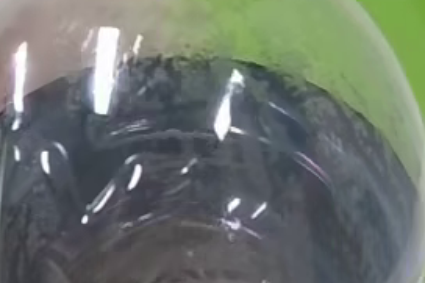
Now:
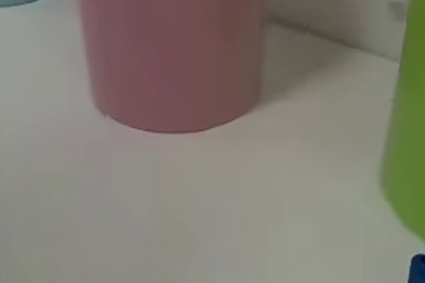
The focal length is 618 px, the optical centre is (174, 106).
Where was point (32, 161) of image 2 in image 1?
out of view
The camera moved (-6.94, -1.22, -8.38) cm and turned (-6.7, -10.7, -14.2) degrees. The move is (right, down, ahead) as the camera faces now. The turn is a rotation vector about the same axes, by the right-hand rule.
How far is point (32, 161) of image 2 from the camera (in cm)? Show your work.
In image 1: out of view, so can't triangulate
Depth ≈ 46.5 cm
